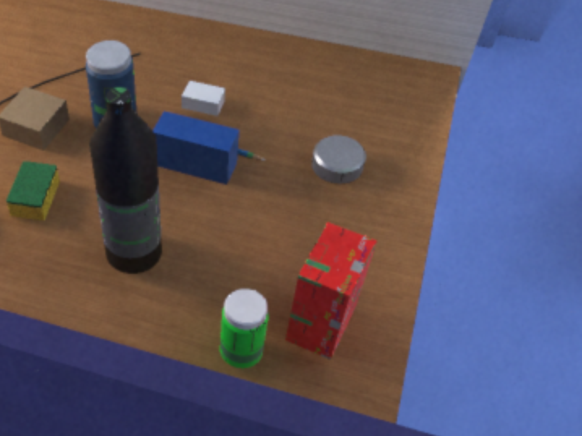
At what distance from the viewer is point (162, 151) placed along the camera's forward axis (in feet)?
4.063

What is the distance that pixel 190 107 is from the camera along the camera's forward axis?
136.0 centimetres

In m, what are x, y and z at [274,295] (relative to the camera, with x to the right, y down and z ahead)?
(-0.024, 0.115, 1.125)

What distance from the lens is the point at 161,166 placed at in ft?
4.153

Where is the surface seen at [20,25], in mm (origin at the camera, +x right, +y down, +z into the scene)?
(-540, -389, 1481)

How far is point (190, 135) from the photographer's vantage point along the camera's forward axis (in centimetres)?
121.4

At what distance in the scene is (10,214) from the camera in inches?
45.82

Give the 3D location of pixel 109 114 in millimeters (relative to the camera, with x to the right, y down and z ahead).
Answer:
(-223, -129, 922)

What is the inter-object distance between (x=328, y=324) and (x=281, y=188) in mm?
326

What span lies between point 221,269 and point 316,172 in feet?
0.826

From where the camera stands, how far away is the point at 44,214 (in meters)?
1.163

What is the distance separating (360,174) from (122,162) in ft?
1.559

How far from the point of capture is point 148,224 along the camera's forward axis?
1052 mm

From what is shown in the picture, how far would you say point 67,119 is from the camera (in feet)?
4.306

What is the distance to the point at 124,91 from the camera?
0.919 metres
